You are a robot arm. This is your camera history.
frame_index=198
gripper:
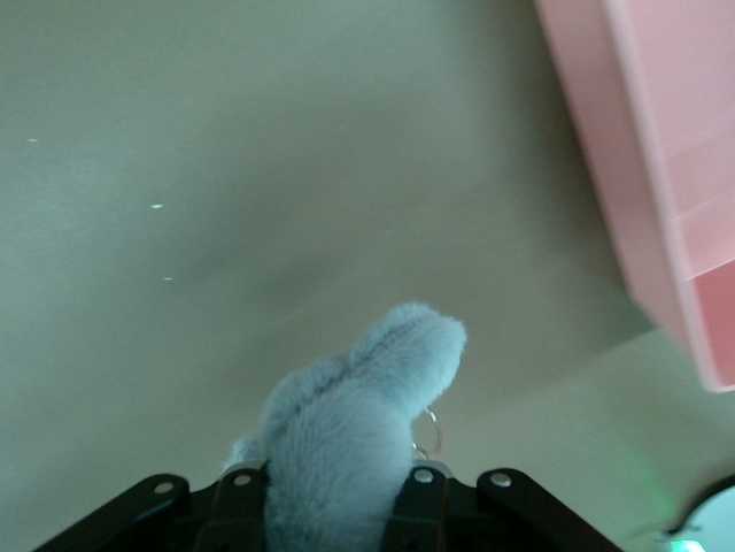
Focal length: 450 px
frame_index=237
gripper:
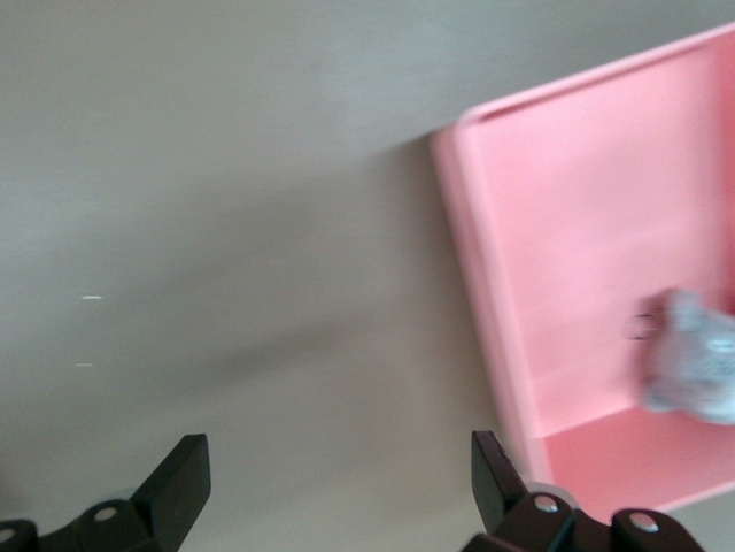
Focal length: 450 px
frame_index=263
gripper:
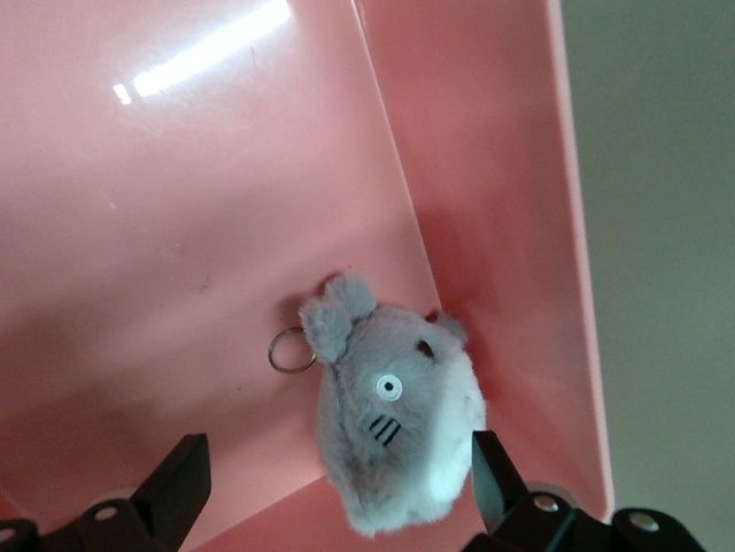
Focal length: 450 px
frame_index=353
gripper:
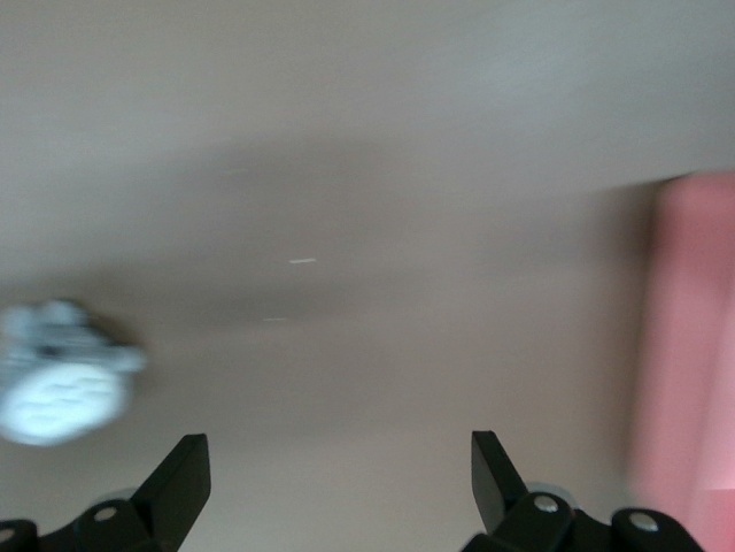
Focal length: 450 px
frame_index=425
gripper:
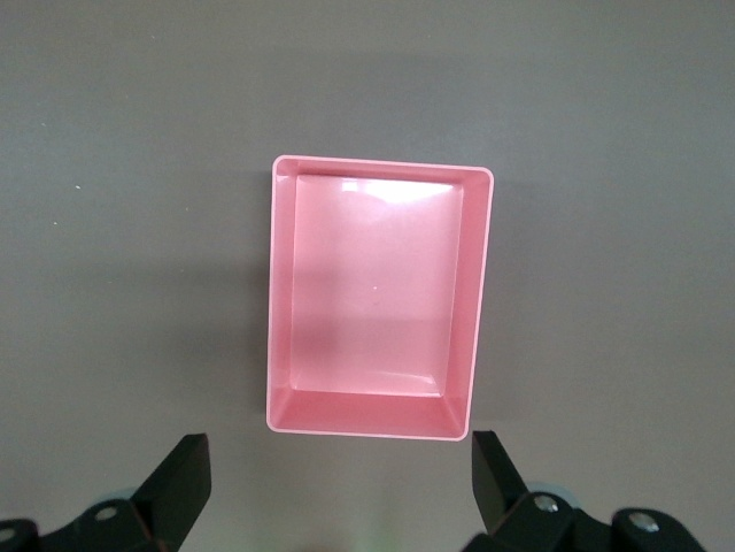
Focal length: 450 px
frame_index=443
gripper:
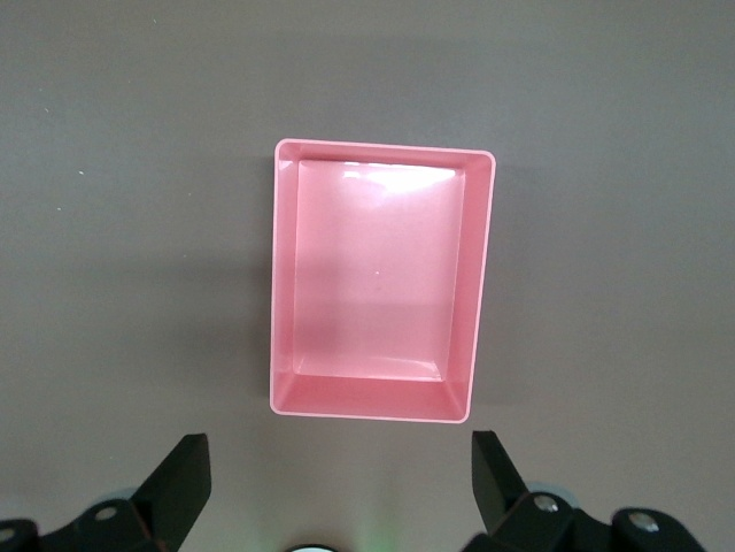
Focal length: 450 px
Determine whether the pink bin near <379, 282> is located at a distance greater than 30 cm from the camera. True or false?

True.

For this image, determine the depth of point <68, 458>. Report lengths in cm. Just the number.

65.1

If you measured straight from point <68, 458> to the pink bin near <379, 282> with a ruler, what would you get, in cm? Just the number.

53.0

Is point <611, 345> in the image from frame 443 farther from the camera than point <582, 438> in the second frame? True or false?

True.

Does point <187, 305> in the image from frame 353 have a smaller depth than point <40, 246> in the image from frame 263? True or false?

False.

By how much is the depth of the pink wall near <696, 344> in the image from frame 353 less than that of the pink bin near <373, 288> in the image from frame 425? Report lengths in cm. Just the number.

28.9

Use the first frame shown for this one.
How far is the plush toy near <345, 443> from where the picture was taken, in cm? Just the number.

12.2

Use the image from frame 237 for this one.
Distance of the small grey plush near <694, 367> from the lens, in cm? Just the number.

34.2

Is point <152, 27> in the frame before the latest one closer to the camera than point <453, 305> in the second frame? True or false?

False.

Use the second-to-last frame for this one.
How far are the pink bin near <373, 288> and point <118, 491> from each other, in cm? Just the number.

48.0

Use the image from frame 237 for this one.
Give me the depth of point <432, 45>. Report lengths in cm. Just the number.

31.2

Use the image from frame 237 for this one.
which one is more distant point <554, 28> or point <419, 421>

point <419, 421>

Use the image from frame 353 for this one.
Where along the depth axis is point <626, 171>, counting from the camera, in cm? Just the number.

32.5

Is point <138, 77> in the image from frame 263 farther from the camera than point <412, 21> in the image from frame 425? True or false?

False.

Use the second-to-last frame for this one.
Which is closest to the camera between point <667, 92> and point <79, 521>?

point <79, 521>

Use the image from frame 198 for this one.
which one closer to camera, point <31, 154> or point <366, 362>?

point <366, 362>

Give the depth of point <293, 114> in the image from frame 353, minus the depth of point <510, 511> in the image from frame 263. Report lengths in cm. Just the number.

21.8

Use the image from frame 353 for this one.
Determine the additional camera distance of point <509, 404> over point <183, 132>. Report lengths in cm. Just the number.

6.5

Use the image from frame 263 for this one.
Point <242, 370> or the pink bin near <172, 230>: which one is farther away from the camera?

point <242, 370>

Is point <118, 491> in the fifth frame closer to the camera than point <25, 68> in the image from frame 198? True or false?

False.

